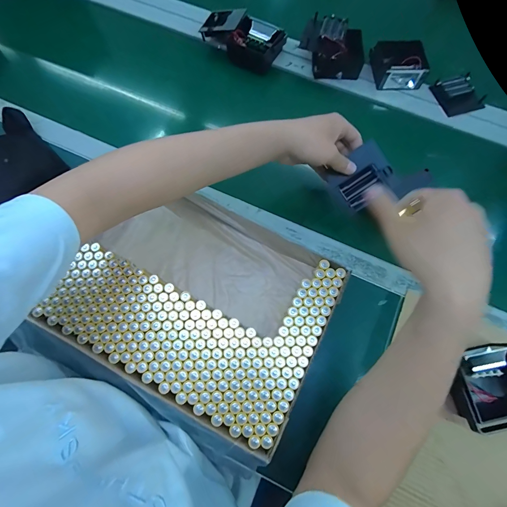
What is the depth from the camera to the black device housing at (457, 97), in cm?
53.9
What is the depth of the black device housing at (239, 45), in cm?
57.1
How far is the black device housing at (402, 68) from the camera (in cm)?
55.2
